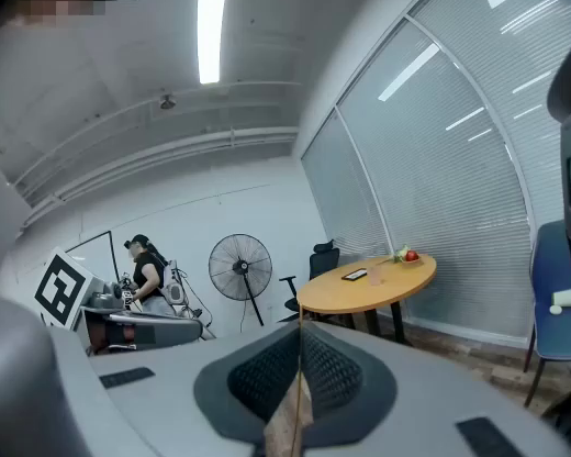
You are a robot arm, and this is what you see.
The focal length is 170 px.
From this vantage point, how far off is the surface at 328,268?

6.5 ft

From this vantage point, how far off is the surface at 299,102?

6.8 ft

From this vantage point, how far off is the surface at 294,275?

7.5 ft

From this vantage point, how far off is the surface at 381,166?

4.1 ft

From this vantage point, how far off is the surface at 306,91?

6.0 ft

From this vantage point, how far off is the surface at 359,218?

5.5 ft

